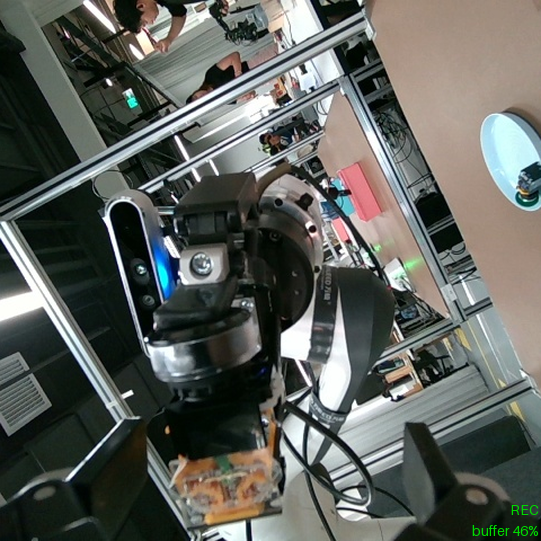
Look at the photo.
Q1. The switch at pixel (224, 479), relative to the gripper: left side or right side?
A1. left

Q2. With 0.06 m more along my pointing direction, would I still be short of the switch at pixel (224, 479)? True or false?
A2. False.

